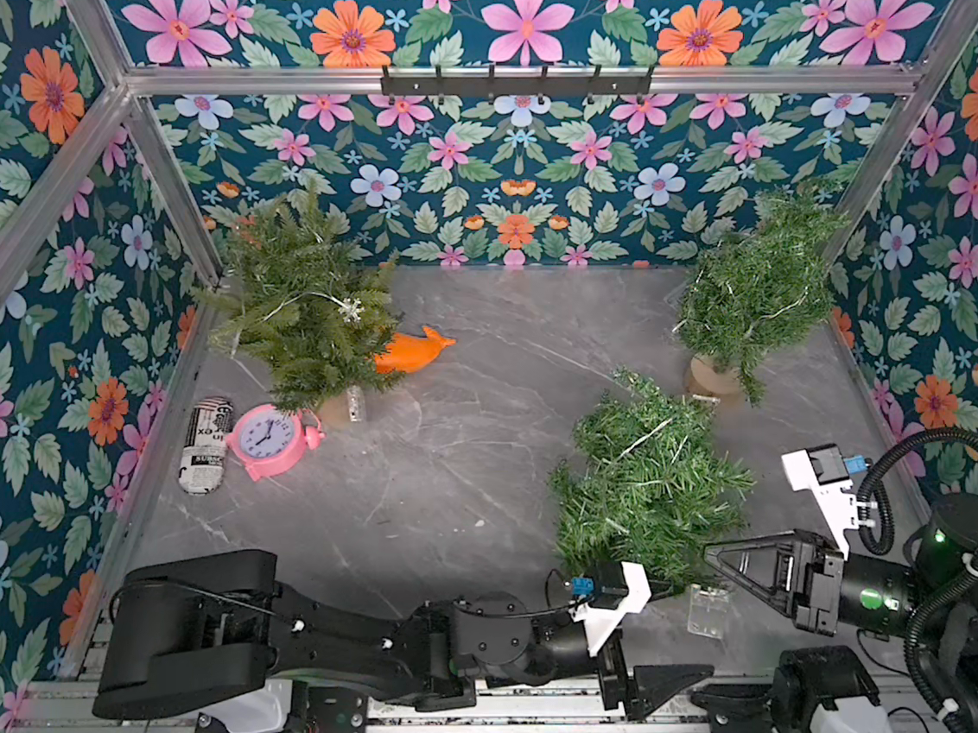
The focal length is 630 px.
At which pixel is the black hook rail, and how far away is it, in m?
(390, 85), 0.934 m
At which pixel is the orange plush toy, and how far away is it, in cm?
(406, 352), 106.0 cm
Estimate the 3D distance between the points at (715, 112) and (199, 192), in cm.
89.4
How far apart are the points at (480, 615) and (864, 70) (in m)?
0.95
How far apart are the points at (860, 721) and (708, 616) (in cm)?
22.6
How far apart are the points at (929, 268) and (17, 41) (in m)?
1.29
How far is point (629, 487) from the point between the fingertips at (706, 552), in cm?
9.0
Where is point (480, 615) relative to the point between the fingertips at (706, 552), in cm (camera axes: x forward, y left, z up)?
-2.6, 20.0, -4.3
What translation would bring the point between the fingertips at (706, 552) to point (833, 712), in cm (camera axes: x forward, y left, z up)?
6.7, -15.0, -18.3
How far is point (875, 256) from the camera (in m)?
1.10
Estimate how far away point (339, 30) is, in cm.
90.2
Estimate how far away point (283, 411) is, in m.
0.82
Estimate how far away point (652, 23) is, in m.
0.90
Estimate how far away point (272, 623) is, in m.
0.45
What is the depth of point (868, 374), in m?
1.12
